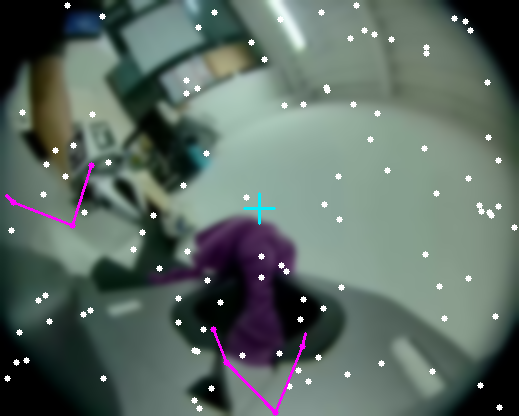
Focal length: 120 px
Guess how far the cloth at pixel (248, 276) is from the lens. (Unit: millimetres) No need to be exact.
90
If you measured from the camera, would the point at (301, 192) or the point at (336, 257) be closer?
point at (336, 257)
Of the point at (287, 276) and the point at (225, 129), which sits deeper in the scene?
point at (225, 129)
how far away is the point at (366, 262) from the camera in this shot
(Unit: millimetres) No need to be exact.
131
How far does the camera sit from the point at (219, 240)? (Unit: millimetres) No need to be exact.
94
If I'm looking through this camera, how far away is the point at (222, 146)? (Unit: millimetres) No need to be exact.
1248
